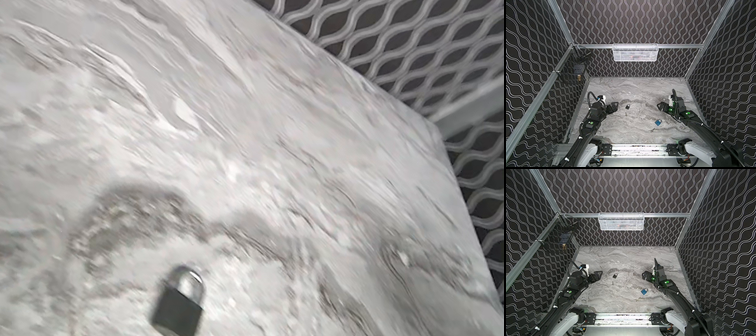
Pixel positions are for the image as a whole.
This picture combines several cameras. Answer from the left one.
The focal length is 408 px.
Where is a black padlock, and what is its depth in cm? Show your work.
Position in the image: (177, 304)
Endpoints: (158, 297), (203, 312)
Span in the image = sqrt((203 - 158)**2 + (312 - 297)**2) = 47 px
Real span ~ 3.5 cm
Depth = focal length * real span / span in the image = 408 * 3.5 / 47 = 30.4 cm
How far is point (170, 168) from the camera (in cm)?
34.8
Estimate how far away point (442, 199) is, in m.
0.71
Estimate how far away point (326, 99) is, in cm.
57.9
